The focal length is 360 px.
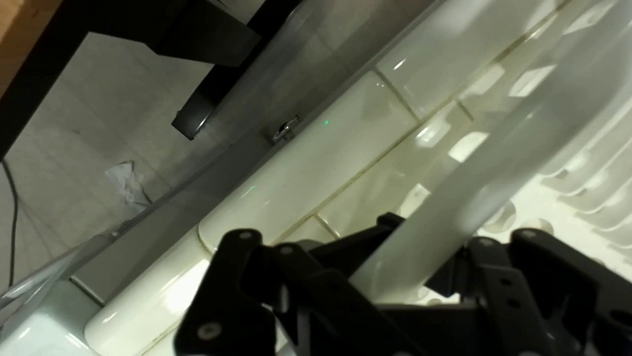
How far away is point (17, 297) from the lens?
43.4cm

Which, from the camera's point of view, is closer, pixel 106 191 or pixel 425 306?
pixel 425 306

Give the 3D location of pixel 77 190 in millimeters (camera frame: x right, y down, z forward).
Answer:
(-860, 34, 1292)

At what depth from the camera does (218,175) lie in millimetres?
682

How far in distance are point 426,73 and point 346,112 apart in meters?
0.05

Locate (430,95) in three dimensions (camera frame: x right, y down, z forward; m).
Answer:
(0.066, -0.050, 0.213)

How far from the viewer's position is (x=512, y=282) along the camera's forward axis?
9.4 centimetres

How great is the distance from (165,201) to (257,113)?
741mm

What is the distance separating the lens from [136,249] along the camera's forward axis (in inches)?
14.76

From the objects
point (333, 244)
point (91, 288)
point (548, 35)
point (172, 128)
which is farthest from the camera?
point (172, 128)

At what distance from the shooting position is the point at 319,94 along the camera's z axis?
1.17 metres

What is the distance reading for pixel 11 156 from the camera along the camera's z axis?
1.26m

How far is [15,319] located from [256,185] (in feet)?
0.76

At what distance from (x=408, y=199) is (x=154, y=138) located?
46.37 inches

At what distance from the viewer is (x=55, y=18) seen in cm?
28.0

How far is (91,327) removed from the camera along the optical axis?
0.889 ft

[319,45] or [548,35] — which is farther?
[319,45]
